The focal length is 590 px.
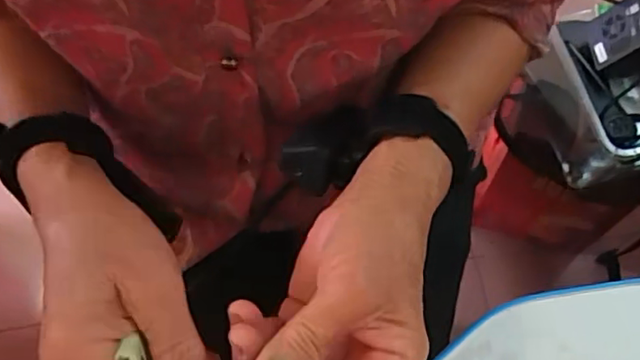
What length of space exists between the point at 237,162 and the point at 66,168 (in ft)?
0.429

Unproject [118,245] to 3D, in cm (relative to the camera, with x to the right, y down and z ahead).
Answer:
(-9.1, 3.0, 26.8)

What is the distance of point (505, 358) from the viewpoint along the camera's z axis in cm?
33.5

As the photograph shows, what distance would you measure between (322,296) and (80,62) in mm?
196

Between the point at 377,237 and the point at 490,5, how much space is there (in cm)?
17.8

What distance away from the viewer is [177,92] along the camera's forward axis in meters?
0.358

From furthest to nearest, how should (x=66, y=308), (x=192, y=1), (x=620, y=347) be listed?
(x=620, y=347) → (x=192, y=1) → (x=66, y=308)

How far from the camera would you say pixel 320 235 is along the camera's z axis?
30.4cm

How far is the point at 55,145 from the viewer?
30.2 cm

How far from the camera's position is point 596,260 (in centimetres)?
102.1

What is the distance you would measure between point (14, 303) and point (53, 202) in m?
1.020

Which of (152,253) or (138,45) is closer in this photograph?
(152,253)

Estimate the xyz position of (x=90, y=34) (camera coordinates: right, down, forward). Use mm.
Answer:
(-120, -75, 321)

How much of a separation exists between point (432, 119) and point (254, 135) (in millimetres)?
118

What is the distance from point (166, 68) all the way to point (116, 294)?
13.6cm

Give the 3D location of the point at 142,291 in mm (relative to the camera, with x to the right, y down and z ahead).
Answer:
(-78, 49, 260)

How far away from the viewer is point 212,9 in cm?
30.9

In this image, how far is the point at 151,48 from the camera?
1.062 ft

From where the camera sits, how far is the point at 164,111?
0.372 m

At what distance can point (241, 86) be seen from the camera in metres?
0.349

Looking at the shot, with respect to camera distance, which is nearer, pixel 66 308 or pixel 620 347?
pixel 66 308

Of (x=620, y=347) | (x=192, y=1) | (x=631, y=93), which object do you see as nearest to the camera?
(x=192, y=1)

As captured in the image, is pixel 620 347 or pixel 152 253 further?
pixel 620 347
